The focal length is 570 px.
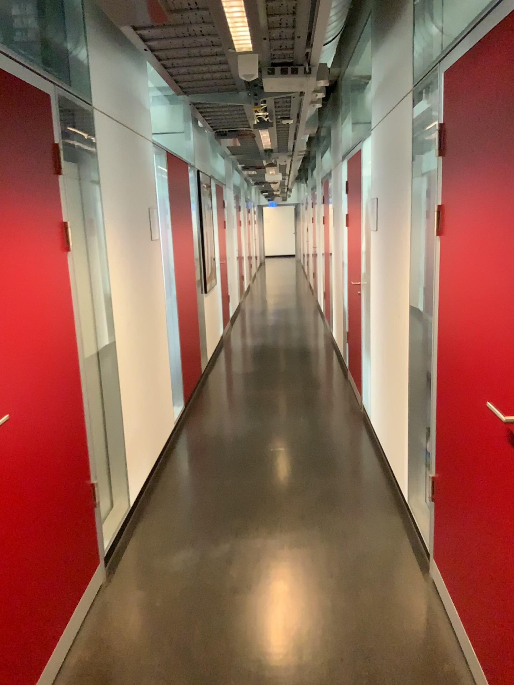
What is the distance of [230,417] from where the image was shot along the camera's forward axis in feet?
15.9

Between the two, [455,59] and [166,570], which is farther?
[166,570]

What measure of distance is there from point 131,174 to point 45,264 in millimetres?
1514

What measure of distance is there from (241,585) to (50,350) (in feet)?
4.37

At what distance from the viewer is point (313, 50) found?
8.55ft

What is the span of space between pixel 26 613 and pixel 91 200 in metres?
1.75

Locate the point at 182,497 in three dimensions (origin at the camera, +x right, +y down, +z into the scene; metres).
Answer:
(-0.44, 0.96, 3.38)

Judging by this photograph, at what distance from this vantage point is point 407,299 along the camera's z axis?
2.92 meters

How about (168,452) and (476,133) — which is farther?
(168,452)

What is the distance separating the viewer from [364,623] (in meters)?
2.29

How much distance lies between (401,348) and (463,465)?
4.14ft

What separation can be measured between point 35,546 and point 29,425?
0.41 meters

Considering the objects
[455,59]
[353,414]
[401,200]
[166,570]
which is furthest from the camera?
[353,414]

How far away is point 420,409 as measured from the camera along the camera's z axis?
2633mm

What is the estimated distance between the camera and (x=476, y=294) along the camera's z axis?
6.02 ft

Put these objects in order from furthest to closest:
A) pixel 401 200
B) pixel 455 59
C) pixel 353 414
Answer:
pixel 353 414
pixel 401 200
pixel 455 59

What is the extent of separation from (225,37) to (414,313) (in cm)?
151

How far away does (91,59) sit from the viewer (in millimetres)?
2707

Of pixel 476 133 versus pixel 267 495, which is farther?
pixel 267 495

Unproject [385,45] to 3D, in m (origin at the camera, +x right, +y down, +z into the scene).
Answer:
(0.66, -1.48, 2.92)

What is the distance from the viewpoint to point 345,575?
8.52ft

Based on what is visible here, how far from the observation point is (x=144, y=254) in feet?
12.2

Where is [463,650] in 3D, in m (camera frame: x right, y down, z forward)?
(0.76, 1.15, 2.09)
